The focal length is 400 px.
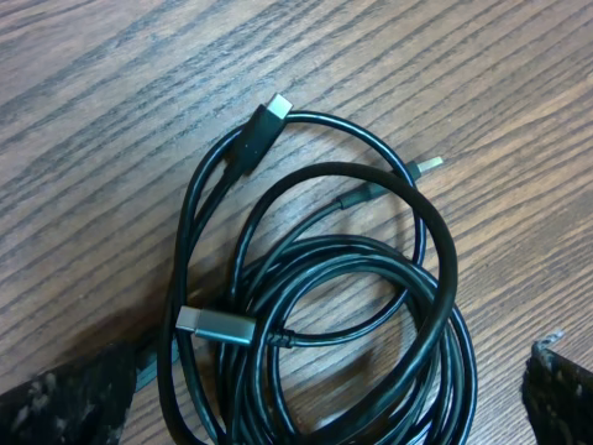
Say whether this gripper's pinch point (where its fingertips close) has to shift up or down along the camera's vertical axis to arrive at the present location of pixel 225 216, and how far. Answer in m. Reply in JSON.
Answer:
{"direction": "up", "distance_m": 0.036}

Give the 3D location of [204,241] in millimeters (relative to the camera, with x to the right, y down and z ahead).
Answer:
(-37, 8, 169)

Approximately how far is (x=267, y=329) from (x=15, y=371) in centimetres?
9.6

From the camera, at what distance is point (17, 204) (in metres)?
0.16

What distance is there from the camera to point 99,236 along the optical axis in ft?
0.53

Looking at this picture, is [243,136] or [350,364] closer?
[243,136]

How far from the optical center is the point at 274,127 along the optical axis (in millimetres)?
150

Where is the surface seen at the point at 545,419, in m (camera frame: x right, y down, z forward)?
(0.054, 0.043, 0.082)

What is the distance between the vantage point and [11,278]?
0.520 feet

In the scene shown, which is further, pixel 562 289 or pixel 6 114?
pixel 562 289

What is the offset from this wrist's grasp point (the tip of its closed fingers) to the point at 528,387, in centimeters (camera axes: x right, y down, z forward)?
(4.7, 0.5, -0.5)

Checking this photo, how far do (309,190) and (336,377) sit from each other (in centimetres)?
8.5

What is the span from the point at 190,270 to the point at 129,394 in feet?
0.24

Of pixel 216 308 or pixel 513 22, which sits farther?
pixel 513 22

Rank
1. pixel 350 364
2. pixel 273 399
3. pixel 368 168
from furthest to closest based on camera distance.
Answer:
pixel 350 364 > pixel 273 399 > pixel 368 168

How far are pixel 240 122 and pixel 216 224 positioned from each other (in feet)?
0.14

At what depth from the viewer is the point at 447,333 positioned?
0.15 meters

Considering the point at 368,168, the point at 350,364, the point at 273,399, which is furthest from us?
the point at 350,364

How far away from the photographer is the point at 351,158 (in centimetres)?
17.8

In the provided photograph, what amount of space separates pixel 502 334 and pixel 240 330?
0.13m

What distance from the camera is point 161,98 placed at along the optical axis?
16.4cm

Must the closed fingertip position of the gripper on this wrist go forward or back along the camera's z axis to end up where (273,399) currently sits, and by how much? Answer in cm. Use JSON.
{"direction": "forward", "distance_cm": 6.7}

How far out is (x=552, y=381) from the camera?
7.9 centimetres

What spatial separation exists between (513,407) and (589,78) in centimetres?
17.8

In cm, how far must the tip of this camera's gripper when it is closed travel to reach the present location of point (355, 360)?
9.4

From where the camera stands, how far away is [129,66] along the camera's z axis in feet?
0.53

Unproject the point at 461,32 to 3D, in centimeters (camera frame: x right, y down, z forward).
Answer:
(7.9, -9.1, 18.4)
